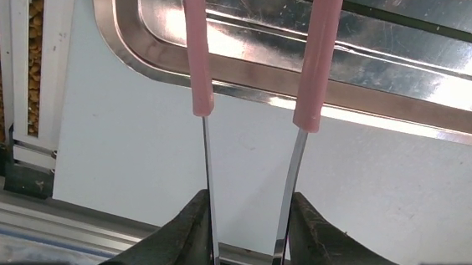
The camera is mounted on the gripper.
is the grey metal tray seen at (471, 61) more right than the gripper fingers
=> yes
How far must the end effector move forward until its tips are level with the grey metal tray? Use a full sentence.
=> To be level with the grey metal tray, the gripper must still advance 3.5 inches.
